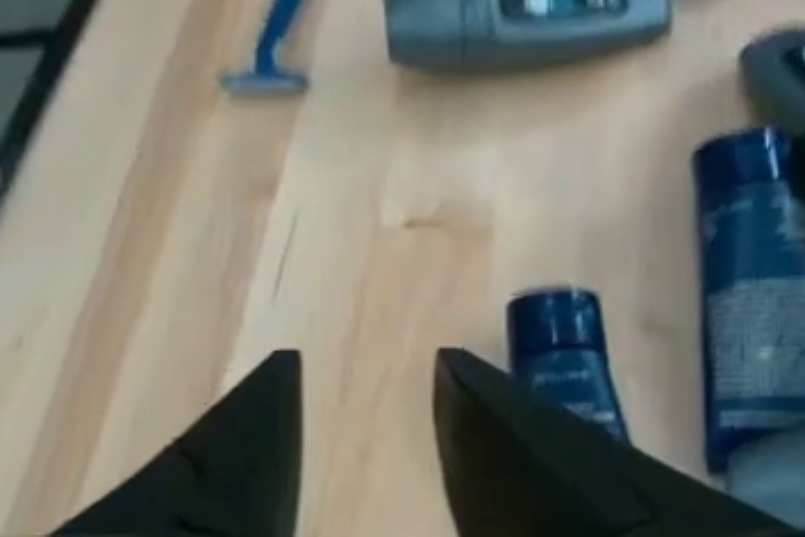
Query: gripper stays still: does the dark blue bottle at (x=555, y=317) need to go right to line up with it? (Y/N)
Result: N
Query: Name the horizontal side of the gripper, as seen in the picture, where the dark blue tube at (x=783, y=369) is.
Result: right
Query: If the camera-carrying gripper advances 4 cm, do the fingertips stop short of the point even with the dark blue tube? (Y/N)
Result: Y
